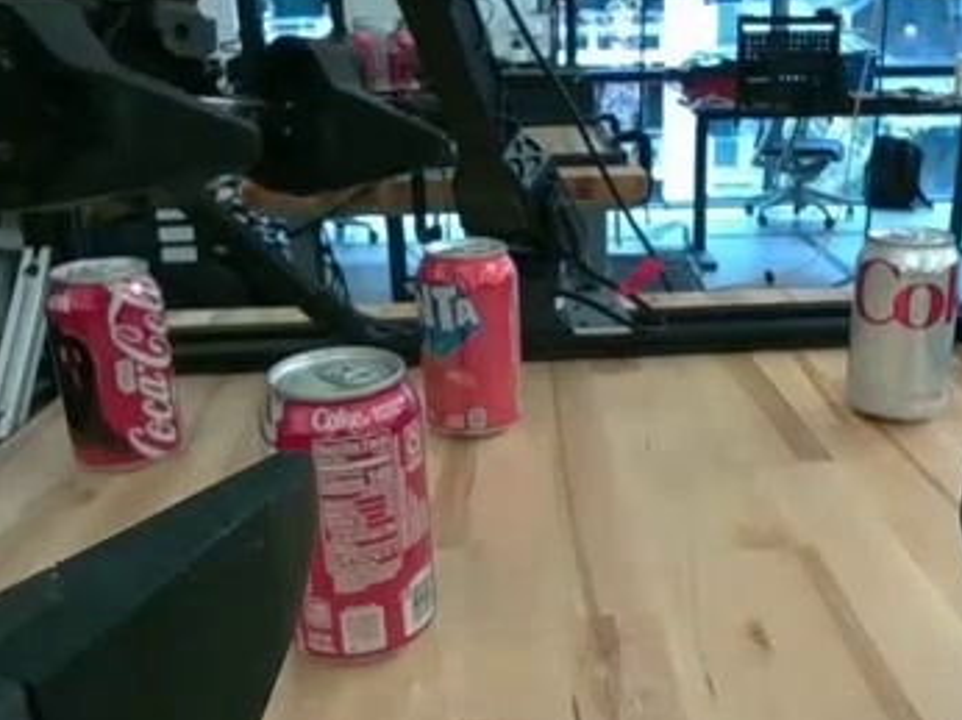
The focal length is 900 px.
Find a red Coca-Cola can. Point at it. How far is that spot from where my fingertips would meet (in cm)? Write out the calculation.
Where the fingertips would meet: pixel (666, 498), depth ~ 10.9 cm
Red Coca-Cola can: pixel (104, 307), depth ~ 57.5 cm
Forward = object depth - fingertip depth = 57.5 - 10.9 = 46.6 cm
Right of the fingertips ~ -31.6 cm
Down from the fingertips ~ -4.3 cm
Total distance = sqrt(forward**2 + right**2 + down**2) = sqrt(46.6**2 + (-31.6)**2 + (-4.3)**2) = 56.5 cm
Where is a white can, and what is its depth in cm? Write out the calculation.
Pixel: (905, 279)
Edge pixels: (897, 419), (911, 228)
Size in pixels = sqrt((911 - 897)**2 + (419 - 228)**2) = 192 px
Actual size ~ 13.0 cm
Depth = focal length * actual size / size in pixels = 900 * 13.0 / 192 = 60.9 cm
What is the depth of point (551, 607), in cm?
43.3
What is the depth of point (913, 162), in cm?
423.0
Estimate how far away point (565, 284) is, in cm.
76.3
